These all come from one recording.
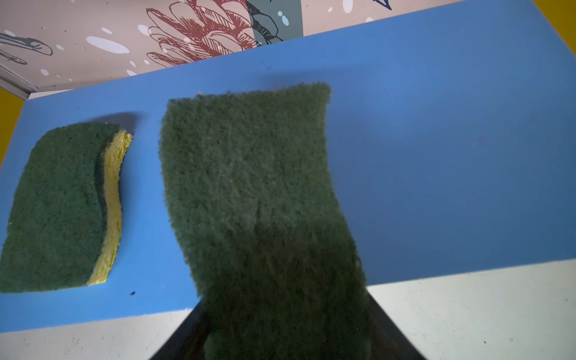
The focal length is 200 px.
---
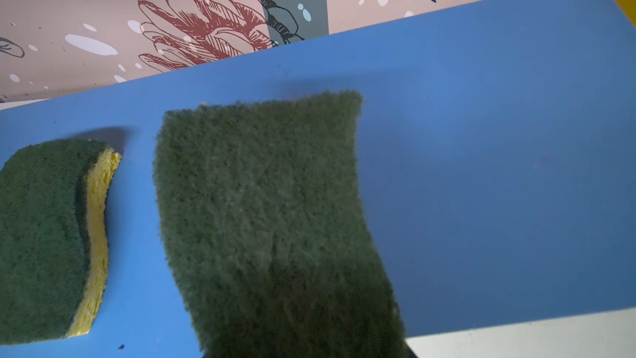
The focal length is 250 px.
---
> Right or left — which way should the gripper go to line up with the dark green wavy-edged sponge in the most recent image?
left
